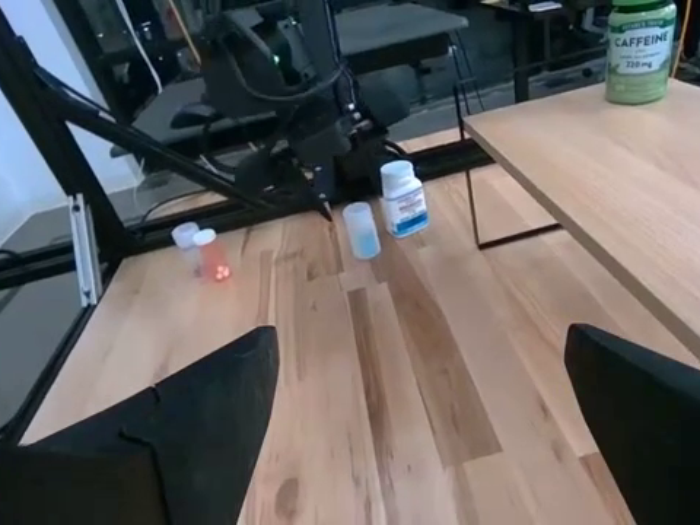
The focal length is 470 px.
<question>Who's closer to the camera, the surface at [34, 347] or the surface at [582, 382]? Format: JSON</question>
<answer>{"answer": "surface at [582, 382]"}</answer>
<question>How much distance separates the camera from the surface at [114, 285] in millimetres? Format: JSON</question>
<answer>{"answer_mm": 642}</answer>
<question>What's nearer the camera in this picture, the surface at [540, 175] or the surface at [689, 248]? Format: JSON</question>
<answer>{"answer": "surface at [689, 248]"}</answer>
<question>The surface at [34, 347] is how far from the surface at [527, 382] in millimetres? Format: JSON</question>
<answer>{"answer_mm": 538}</answer>
